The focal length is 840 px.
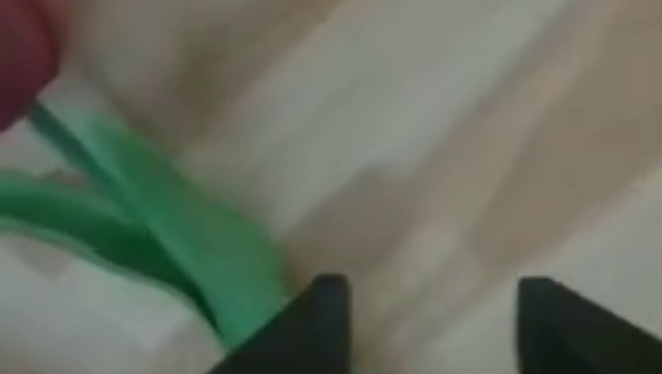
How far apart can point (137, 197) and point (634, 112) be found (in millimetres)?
97

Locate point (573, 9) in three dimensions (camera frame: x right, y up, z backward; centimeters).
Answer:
(4.4, 3.2, -14.9)

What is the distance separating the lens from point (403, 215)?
17.0 cm

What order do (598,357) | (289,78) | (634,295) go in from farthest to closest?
(634,295), (289,78), (598,357)

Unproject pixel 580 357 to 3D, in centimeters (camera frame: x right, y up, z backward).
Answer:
(2.4, -1.7, -8.1)

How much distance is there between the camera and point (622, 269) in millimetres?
178

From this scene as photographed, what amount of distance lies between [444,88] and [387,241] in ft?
0.115

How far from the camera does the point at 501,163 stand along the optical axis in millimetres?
165

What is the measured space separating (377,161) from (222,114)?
0.102 ft

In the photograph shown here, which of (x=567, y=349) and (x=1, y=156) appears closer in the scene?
(x=567, y=349)

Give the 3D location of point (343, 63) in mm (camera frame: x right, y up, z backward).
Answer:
(2, 23, -154)

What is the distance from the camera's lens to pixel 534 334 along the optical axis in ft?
0.311

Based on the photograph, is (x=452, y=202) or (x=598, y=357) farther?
(x=452, y=202)

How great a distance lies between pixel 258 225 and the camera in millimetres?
170

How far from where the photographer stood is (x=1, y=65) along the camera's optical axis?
13.1 cm

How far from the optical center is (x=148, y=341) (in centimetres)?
18.5

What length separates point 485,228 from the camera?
0.172 metres

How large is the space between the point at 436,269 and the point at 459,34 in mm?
52

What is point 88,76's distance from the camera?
0.506 ft

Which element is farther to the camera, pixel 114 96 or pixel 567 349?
pixel 114 96

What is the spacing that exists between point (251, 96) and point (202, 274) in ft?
0.123

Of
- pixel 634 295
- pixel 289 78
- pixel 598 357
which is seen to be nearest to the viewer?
pixel 598 357

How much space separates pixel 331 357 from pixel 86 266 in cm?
10.5
